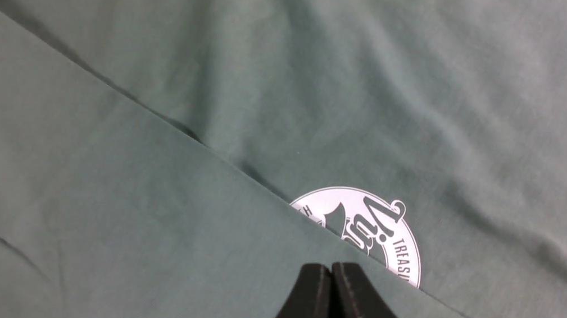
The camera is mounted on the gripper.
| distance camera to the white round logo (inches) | 10.5 |
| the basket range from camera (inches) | Basket not visible. |
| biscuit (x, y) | Biscuit not found. |
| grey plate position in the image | No grey plate in this image. |
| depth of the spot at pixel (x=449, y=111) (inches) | 11.3 |
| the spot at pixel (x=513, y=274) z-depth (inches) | 9.9 |
